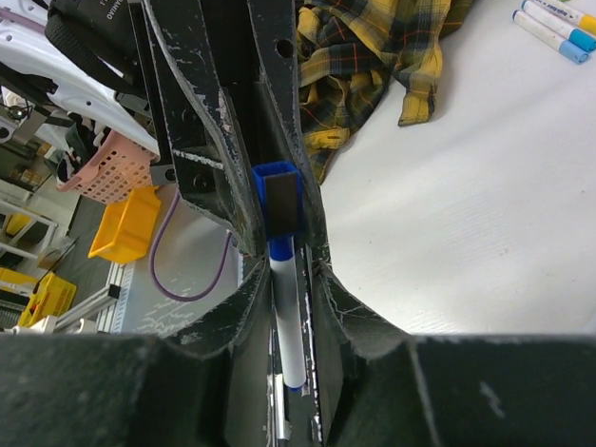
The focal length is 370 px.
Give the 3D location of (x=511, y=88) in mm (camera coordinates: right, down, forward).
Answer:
(243, -153, 419)

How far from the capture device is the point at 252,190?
114mm

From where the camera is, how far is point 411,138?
0.483 m

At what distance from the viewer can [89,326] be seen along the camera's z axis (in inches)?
32.28

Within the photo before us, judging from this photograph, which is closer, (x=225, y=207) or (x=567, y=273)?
(x=225, y=207)

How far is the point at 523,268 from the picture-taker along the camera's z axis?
0.331 metres

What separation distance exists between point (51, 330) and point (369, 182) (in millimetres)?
890

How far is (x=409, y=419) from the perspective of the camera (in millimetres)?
31

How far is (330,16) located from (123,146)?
53.1cm

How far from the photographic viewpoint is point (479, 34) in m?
0.485

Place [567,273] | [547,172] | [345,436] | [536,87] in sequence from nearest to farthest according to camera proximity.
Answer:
1. [345,436]
2. [567,273]
3. [547,172]
4. [536,87]

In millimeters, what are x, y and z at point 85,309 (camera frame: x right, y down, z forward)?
(-496, 200, 855)

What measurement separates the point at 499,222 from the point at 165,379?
1.283ft

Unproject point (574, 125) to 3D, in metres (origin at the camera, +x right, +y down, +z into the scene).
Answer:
(0.268, -0.095, 0.357)

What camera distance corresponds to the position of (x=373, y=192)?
0.485 meters

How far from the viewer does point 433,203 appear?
41.9cm

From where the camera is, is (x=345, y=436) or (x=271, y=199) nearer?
(x=345, y=436)

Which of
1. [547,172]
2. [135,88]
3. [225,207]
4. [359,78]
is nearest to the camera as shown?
[225,207]

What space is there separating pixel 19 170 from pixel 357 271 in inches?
216.88

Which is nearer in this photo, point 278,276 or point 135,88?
point 278,276

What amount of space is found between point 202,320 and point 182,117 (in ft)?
0.332

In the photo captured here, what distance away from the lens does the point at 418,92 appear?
0.475 m

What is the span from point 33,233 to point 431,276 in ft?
17.052
